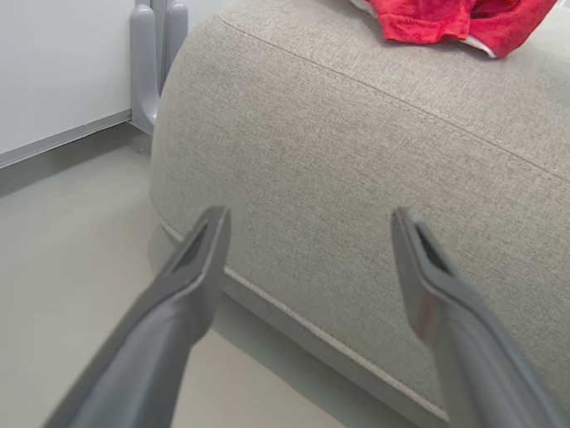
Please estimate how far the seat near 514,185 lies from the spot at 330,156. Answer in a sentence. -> It comes to 12 centimetres.
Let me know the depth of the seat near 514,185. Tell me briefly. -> 24 centimetres from the camera.
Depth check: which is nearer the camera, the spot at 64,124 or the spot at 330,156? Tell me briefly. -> The spot at 330,156, it seems.
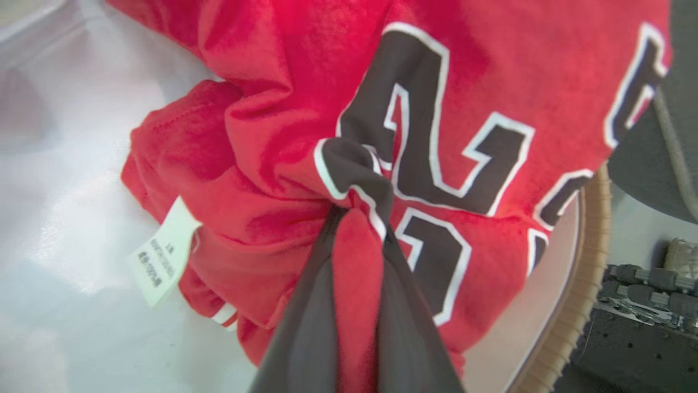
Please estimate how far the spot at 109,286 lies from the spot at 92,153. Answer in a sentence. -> It comes to 7 centimetres.
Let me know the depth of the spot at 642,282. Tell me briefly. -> 25 centimetres from the camera.
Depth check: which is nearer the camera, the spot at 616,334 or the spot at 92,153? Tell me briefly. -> The spot at 92,153, it seems.
